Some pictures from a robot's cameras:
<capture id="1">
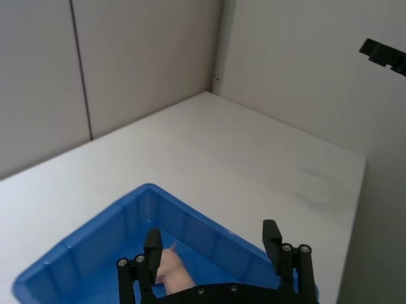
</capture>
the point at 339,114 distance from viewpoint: 631 mm
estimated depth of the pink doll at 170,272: 293 mm
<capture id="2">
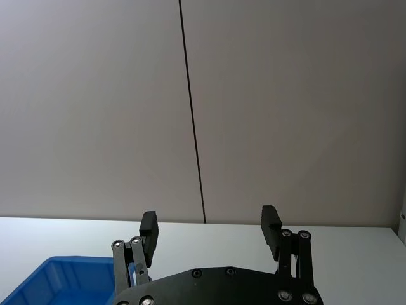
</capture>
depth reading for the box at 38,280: 428 mm
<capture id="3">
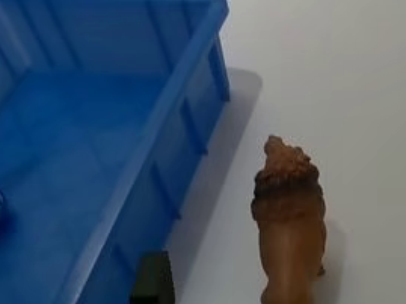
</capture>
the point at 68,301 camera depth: 248 mm
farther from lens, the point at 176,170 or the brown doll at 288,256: the point at 176,170
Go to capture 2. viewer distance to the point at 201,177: 609 mm
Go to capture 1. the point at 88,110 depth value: 486 mm
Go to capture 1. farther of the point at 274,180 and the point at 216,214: the point at 274,180
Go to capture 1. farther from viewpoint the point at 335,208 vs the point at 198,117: the point at 198,117
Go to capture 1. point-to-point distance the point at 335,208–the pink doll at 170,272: 327 mm
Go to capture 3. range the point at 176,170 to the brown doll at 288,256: 98 mm
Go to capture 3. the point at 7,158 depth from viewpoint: 402 mm
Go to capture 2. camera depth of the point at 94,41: 549 mm
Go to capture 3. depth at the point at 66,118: 415 mm
